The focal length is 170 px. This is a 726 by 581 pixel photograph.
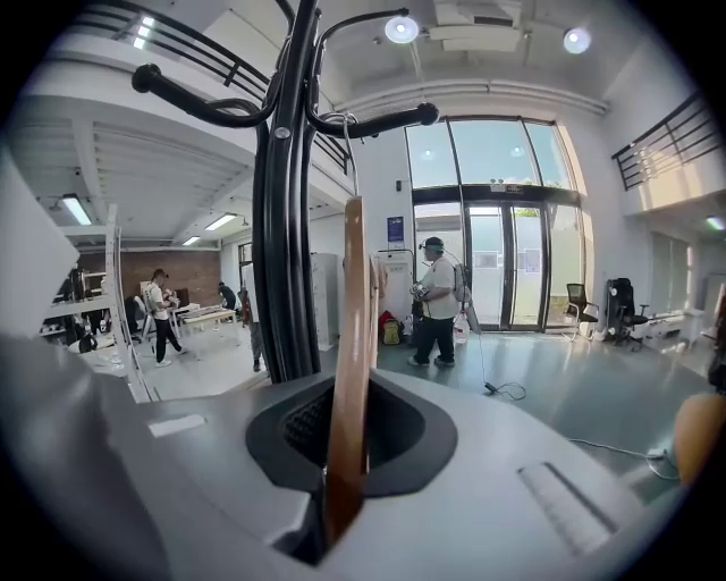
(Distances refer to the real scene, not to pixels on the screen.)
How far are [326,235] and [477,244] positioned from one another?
2.967 meters

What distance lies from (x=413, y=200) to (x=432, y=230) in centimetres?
69.6

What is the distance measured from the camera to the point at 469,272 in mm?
2787

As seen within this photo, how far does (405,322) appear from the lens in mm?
2794

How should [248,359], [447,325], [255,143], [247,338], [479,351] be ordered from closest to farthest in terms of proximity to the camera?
[255,143], [447,325], [479,351], [248,359], [247,338]

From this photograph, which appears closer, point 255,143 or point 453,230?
point 255,143

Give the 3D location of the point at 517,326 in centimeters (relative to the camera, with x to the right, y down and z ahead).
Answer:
(286.7, 75.9, 247.6)

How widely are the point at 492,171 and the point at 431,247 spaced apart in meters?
2.385

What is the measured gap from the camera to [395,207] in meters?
2.966

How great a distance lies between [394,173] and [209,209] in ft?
11.168

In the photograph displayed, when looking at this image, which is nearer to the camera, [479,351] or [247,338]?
[479,351]

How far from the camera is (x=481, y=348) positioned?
7.126ft

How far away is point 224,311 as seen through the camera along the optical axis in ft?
9.862

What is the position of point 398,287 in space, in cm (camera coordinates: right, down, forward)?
(65.6, 4.6, 302.3)

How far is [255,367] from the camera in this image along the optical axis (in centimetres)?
225.5

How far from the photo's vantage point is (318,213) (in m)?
3.490

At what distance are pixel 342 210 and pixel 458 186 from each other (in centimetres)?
222.4

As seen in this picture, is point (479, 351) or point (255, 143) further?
point (479, 351)

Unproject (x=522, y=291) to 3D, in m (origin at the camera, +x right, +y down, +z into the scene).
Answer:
(2.879, 0.108, 2.422)

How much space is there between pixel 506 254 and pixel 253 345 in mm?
4444

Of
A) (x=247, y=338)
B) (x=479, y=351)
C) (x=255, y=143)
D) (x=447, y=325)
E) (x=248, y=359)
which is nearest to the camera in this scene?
(x=255, y=143)

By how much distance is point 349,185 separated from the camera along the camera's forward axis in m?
2.738

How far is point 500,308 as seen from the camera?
2.597m
